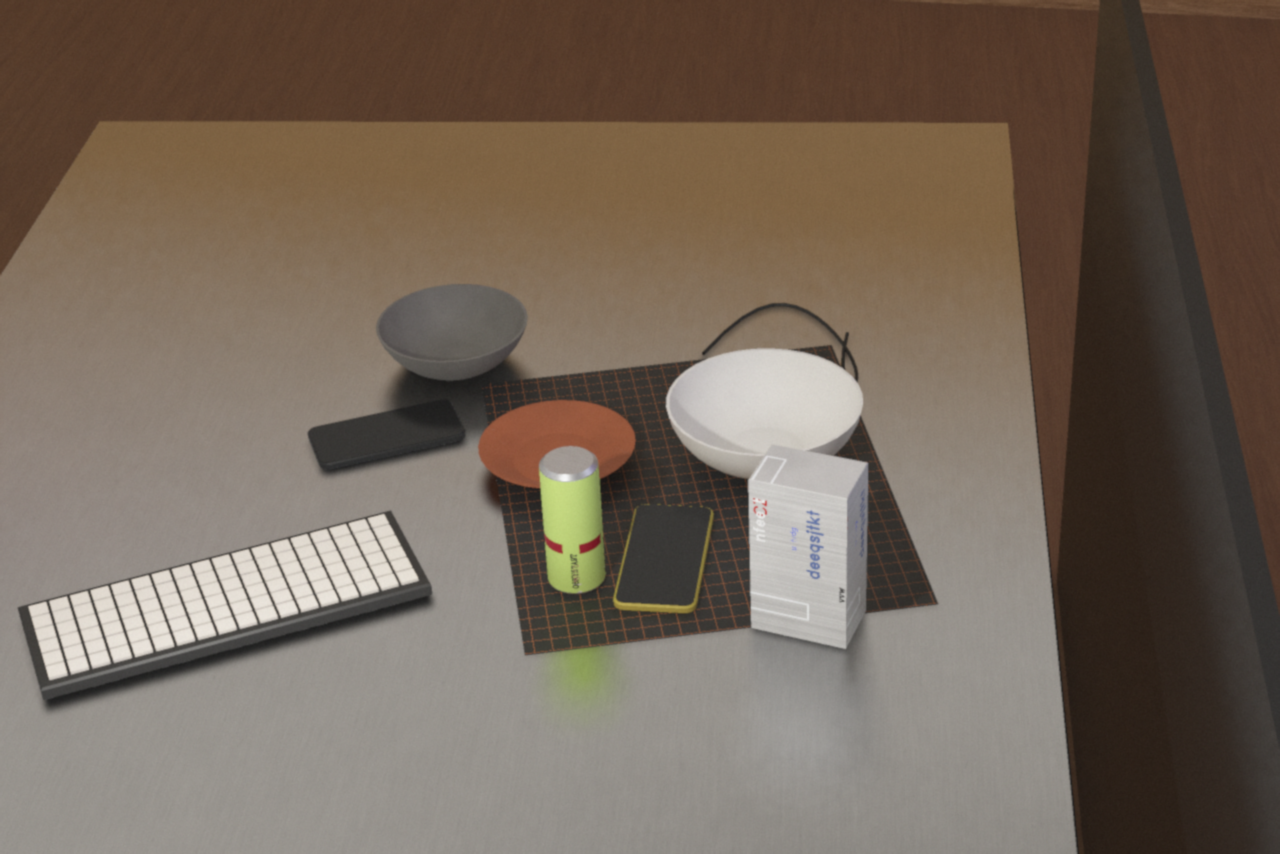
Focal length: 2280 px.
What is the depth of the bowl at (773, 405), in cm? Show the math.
Actual size ≈ 18.7 cm
Endpoints: (676, 432), (857, 383)
Apparent size = √((857 − 676)² + (432 − 383)²) = 188 px
Depth = focal length × actual size / apparent size = 2280 × 18.7 / 188 = 226.8 cm
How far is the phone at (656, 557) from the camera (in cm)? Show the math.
Actual size ≈ 7.6 cm
Endpoints: (625, 551), (703, 566)
Apparent size = √((703 − 625)² + (566 − 551)²) = 79 px
Depth = focal length × actual size / apparent size = 2280 × 7.6 / 79 = 219.3 cm
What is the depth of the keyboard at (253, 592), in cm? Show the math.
Actual size ≈ 35.6 cm
Endpoints: (30, 653), (412, 550)
Apparent size = √((412 − 30)² + (653 − 550)²) = 396 px
Depth = focal length × actual size / apparent size = 2280 × 35.6 / 396 = 205.0 cm
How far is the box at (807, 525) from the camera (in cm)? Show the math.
Actual size ≈ 17.2 cm
Endpoints: (806, 639), (809, 452)
Apparent size = √((809 − 806)² + (639 − 452)²) = 187 px
Depth = focal length × actual size / apparent size = 2280 × 17.2 / 187 = 209.7 cm
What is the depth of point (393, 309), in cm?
245.1
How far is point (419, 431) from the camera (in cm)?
231.8
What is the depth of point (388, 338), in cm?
242.8
